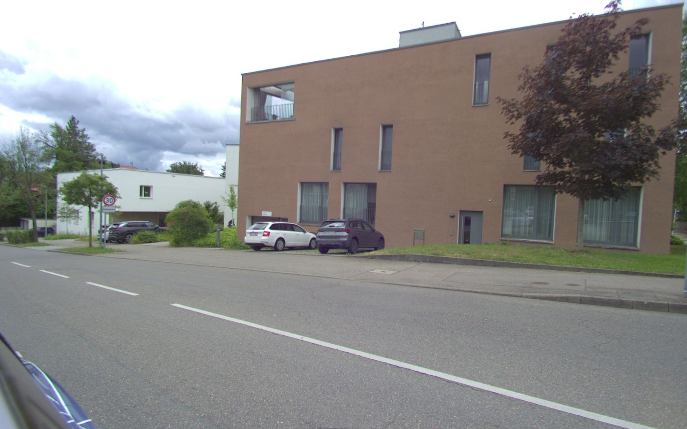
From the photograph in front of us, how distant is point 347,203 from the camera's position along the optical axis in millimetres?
21742

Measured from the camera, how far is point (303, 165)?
73.8ft

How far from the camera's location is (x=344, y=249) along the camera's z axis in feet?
48.3

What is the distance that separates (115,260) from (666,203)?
25.3 m

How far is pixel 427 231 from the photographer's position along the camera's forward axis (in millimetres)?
18939

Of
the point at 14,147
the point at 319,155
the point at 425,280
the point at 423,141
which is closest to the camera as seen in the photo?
the point at 425,280

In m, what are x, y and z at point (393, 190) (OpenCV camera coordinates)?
(3.07, -1.21, 19.77)

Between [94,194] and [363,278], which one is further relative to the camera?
[94,194]

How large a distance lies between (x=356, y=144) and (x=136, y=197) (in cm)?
3122

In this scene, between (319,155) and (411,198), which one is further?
(319,155)

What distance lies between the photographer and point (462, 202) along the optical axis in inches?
714

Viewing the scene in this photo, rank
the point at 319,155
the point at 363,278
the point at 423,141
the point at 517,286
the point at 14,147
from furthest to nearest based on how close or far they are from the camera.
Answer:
the point at 14,147, the point at 319,155, the point at 423,141, the point at 363,278, the point at 517,286

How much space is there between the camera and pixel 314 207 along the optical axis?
75.0 ft

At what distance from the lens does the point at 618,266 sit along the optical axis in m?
9.71

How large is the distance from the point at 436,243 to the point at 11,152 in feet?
102

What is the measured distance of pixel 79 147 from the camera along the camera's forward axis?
70.4 meters

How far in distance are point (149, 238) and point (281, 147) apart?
1276cm

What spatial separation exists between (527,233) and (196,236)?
1886 centimetres

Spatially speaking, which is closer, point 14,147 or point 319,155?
point 319,155

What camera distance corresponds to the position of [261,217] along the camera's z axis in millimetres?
24030

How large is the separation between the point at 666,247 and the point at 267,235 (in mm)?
16998

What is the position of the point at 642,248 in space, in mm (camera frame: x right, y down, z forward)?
(12758, 1422, 14971)

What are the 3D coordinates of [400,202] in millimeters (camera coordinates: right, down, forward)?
(3406, -555, 19584)
